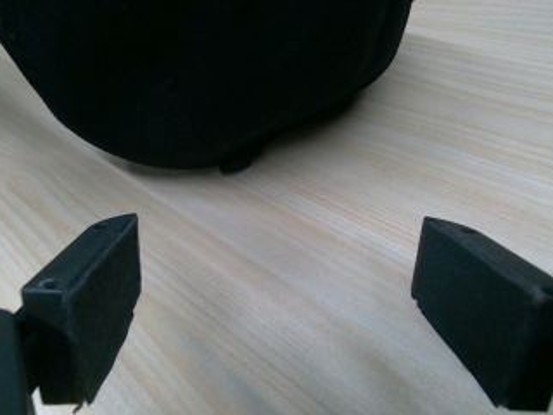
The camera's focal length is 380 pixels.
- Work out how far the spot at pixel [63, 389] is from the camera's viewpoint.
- 5.9 cm.
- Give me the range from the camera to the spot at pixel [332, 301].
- 13.4 cm.
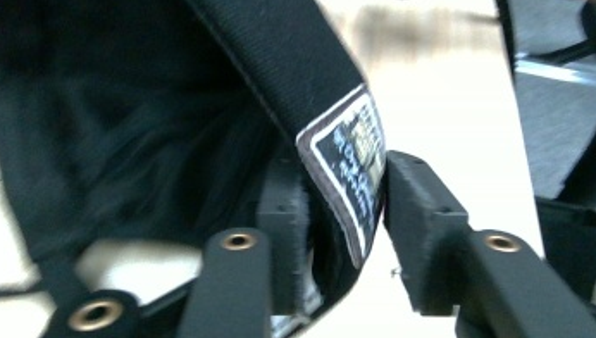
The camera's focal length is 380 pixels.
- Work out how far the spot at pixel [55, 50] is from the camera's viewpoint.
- 23.5 cm.
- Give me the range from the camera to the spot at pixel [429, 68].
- 27.0 cm.
